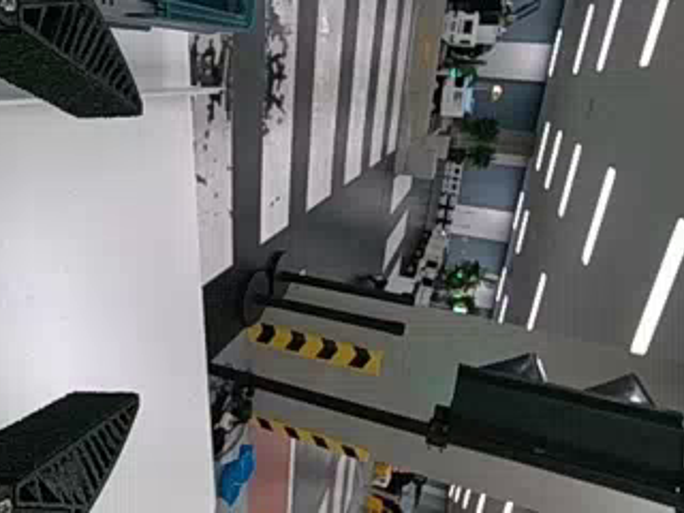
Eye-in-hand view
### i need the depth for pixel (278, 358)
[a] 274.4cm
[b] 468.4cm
a

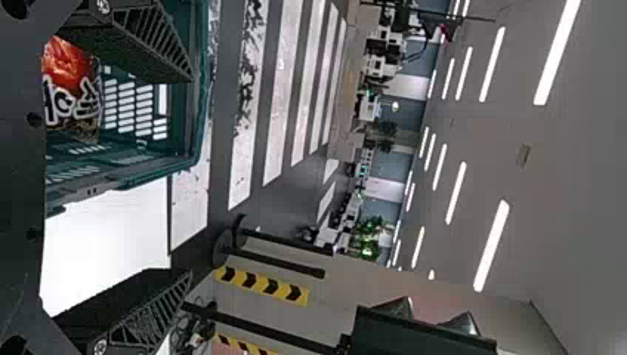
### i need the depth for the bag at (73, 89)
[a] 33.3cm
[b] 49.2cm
a

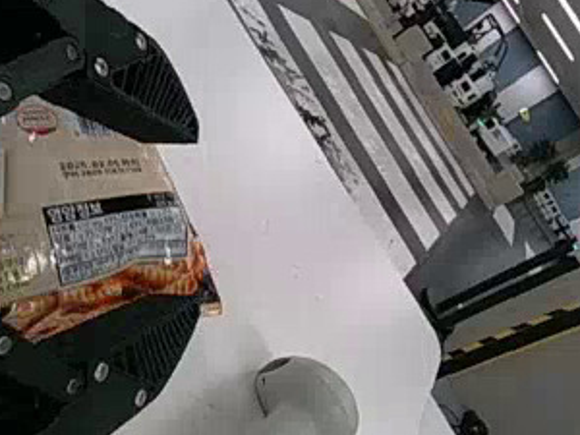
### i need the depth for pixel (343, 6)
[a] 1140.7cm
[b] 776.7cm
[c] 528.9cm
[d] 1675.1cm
c

